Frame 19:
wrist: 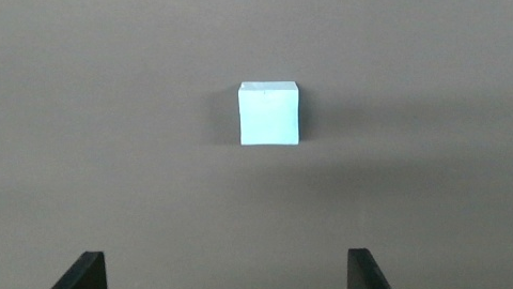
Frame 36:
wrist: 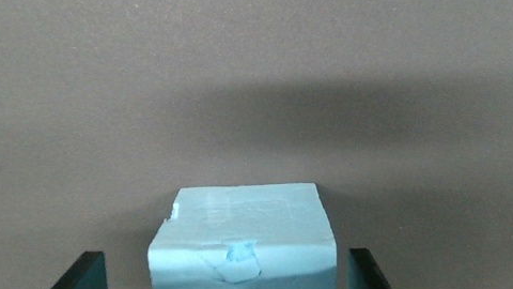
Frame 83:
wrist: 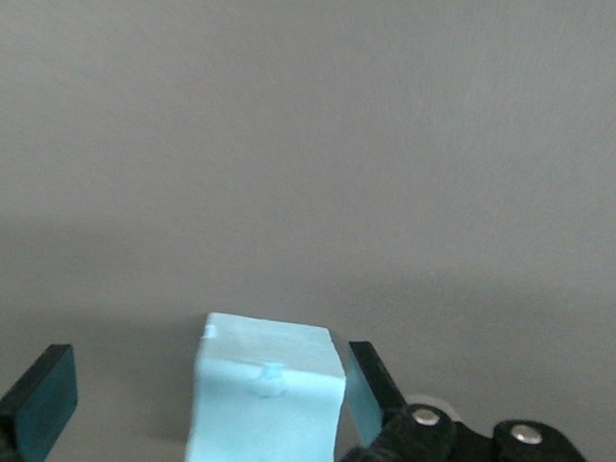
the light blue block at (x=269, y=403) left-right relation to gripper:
Right.
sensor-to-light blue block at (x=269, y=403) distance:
19.7cm.
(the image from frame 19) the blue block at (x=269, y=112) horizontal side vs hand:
Right.
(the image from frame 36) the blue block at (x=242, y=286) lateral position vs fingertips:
Right 0.6cm.
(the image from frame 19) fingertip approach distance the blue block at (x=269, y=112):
26.9cm.
